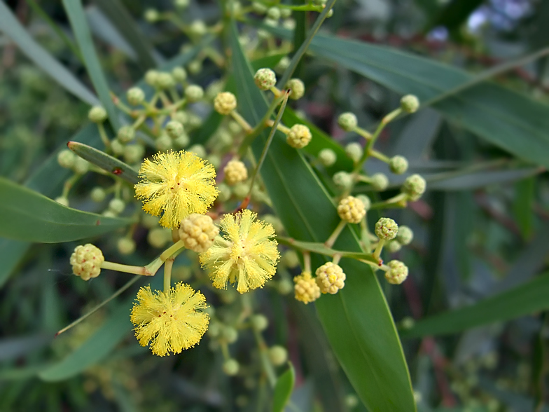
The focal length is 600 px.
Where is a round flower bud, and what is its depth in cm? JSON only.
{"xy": [198, 232], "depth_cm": 6.8}
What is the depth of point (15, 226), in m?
0.066
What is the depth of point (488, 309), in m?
0.124
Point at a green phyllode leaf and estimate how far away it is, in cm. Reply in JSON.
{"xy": [283, 389], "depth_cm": 9.2}
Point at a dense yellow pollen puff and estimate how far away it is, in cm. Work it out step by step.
Location: (242, 253)
Edge pixels: (225, 288), (256, 215)
Apparent size = sqrt((256 - 225)^2 + (288 - 215)^2) = 79 px
True size: about 1.0 cm
Distance = focal length * true size / apparent size = 600 * 1.0 / 79 = 7.6 cm
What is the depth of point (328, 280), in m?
0.080
